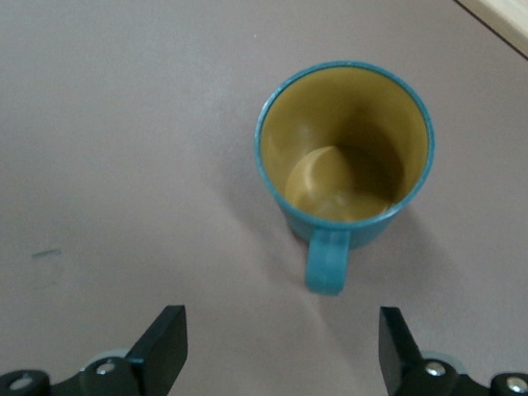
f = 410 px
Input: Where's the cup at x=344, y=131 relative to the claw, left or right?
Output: right
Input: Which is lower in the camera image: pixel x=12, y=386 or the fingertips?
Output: pixel x=12, y=386
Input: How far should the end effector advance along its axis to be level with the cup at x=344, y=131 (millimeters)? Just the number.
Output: 108
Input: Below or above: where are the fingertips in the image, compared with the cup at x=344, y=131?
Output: below
